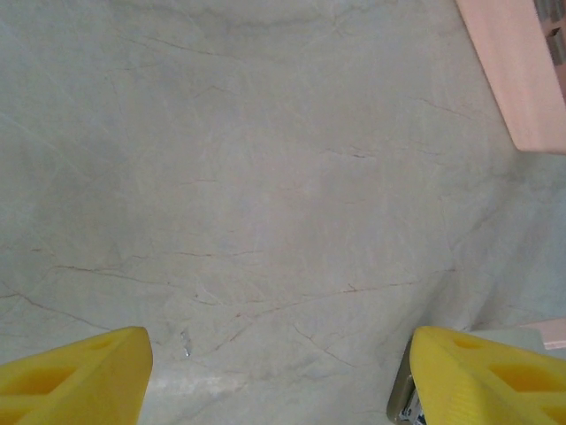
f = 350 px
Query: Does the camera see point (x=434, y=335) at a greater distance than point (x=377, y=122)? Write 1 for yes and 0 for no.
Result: 0
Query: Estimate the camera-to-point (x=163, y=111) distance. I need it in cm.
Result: 14.6
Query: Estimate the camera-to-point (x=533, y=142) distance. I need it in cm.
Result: 26.0
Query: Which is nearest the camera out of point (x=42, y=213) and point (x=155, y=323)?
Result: point (x=42, y=213)
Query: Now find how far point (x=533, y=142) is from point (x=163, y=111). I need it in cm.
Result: 26.8
